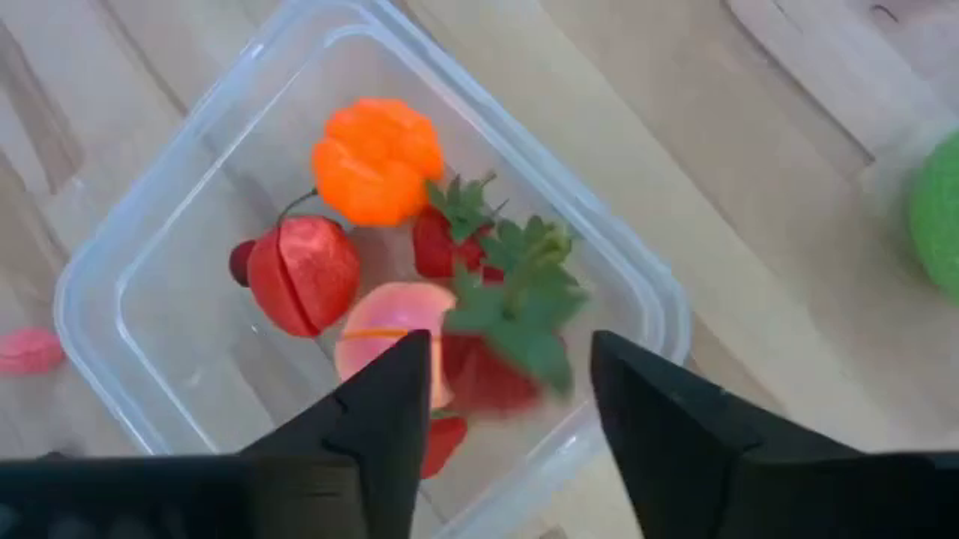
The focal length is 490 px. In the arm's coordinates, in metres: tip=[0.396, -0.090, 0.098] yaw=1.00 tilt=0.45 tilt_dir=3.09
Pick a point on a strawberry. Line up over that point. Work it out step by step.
Strawberry: at (451, 225)
Spot straight below the gripper: (558, 318)
Gap right in the picture: about -0.038 m
Gap up in the picture: about 0.037 m
Picture right, in the arm's axes = (cos(yaw), sin(yaw)) = (cos(1.00), sin(1.00)) = (0.540, 0.841)
Picture up, in the arm's axes = (-sin(yaw), cos(yaw)) = (-0.841, 0.540)
Move = gap right * picture right + gap up * picture up = -0.038 * (0.540, 0.841) + 0.037 * (-0.841, 0.540) = (-0.052, -0.012) m
New position = tip + move = (0.396, -0.090) + (-0.052, -0.012) = (0.344, -0.102) m
Length of the move = sqrt((-0.052)^2 + (-0.012)^2) = 0.053 m
Lined up before the move (within 0.02 m)? 0.053 >= 0.02, so no
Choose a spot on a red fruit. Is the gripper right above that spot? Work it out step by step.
Red fruit: at (304, 261)
Spot straight below the gripper: (558, 318)
Gap right in the picture: about -0.093 m
Gap up in the picture: about 0.023 m
Picture right, in the arm's axes = (cos(yaw), sin(yaw)) = (cos(1.00), sin(1.00)) = (0.540, 0.841)
Picture up, in the arm's axes = (-sin(yaw), cos(yaw)) = (-0.841, 0.540)
Move = gap right * picture right + gap up * picture up = -0.093 * (0.540, 0.841) + 0.023 * (-0.841, 0.540) = (-0.070, -0.066) m
New position = tip + move = (0.396, -0.090) + (-0.070, -0.066) = (0.326, -0.156) m
Length of the move = sqrt((-0.070)^2 + (-0.066)^2) = 0.096 m
Lined up (within 0.02 m)? 0.096 >= 0.02, so no
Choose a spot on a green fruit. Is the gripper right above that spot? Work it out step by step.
Green fruit: at (934, 208)
Spot straight below the gripper: (558, 318)
Gap right in the picture: about 0.124 m
Gap up in the picture: about 0.039 m
Picture right, in the arm's axes = (cos(yaw), sin(yaw)) = (cos(1.00), sin(1.00)) = (0.540, 0.841)
Picture up, in the arm's axes = (-sin(yaw), cos(yaw)) = (-0.841, 0.540)
Move = gap right * picture right + gap up * picture up = 0.124 * (0.540, 0.841) + 0.039 * (-0.841, 0.540) = (0.034, 0.125) m
New position = tip + move = (0.396, -0.090) + (0.034, 0.125) = (0.430, 0.035) m
Length of the move = sqrt(0.034^2 + 0.125^2) = 0.130 m
Lined up (within 0.02 m)? 0.130 >= 0.02, so no
